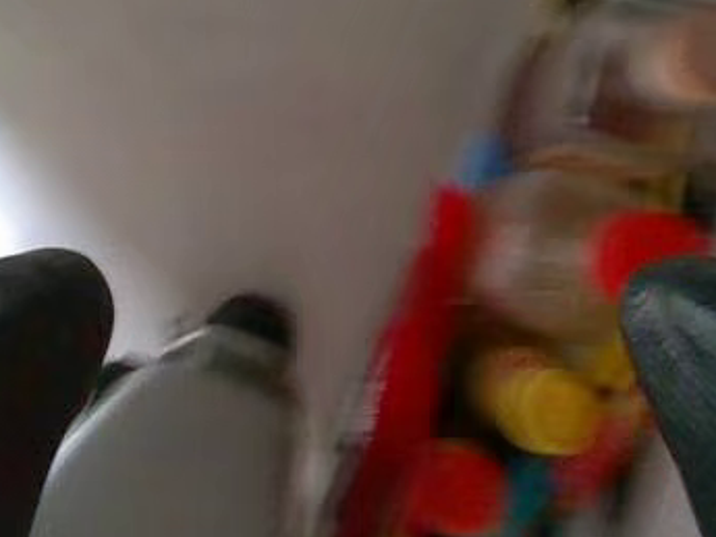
(1) Judge whether the spot at (636,347) lies more than 0.2 m away from the camera.
Solution: nope
(2) Is the distance from the camera to the spot at (299,299) smaller than the distance from the camera to the spot at (652,293)?
Solution: nope
(3) Can you tell how far the spot at (36,272) is from the camera?
Solution: 0.087 m
(4) how far away is the spot at (683,419) from the camera in this shot
Solution: 0.089 m
